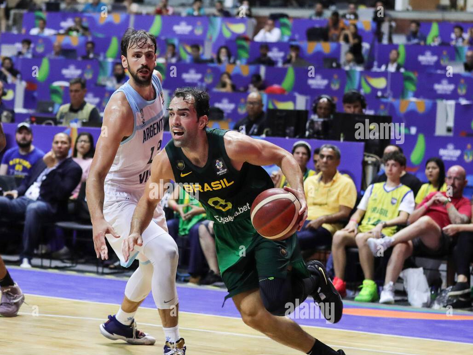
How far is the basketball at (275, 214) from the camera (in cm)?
436.7
